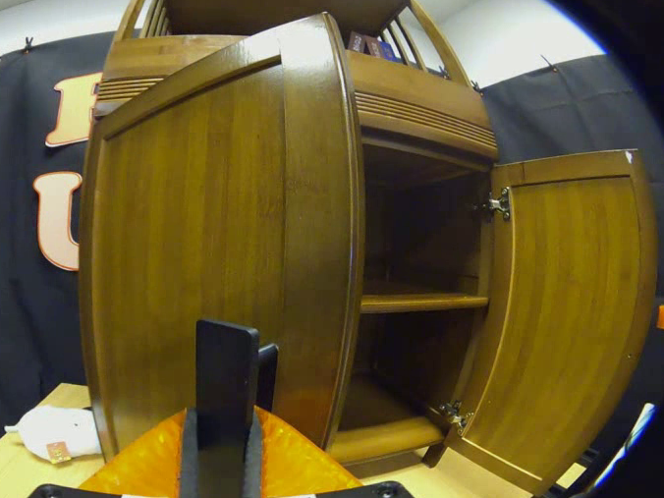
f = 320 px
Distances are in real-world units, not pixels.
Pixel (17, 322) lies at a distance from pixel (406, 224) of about 1108 mm.
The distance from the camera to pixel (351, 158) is 144 mm.
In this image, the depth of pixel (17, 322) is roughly 536 mm.
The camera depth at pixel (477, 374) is 447 mm.
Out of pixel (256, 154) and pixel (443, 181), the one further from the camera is pixel (443, 181).
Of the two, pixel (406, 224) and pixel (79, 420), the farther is pixel (406, 224).
